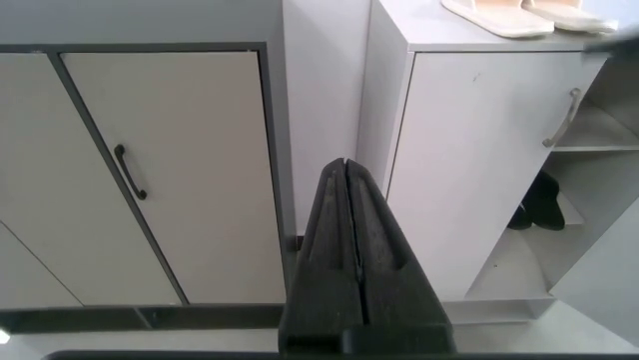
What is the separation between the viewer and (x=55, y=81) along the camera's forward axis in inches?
16.40

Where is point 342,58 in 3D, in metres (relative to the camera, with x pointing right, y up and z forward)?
(0.051, 0.270, 0.688)

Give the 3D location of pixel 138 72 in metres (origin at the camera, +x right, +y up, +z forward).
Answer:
(-0.232, 0.145, 0.413)

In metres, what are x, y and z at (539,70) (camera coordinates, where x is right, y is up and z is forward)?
(0.291, 0.151, 0.422)

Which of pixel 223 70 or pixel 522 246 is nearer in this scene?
pixel 223 70

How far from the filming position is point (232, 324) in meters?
0.894

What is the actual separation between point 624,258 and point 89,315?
50.09 inches

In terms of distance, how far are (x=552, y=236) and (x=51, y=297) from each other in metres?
1.249

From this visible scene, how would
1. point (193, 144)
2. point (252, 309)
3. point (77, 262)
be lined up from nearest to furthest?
point (193, 144) < point (77, 262) < point (252, 309)

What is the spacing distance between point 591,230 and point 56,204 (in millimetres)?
1076

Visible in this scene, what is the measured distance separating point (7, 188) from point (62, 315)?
486 mm

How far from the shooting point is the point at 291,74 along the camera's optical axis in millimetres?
712

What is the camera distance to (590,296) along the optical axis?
0.754 metres

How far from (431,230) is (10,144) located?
0.715m

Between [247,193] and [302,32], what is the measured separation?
34.8 cm

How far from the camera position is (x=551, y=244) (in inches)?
32.86

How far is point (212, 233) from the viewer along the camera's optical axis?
62.7cm

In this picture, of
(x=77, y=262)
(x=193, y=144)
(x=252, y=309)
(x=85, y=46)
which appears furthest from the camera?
(x=252, y=309)

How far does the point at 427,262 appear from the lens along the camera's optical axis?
0.709m

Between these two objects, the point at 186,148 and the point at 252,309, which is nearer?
the point at 186,148

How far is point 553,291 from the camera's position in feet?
2.683

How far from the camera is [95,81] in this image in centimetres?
41.9

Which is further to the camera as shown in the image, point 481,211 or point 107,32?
point 481,211
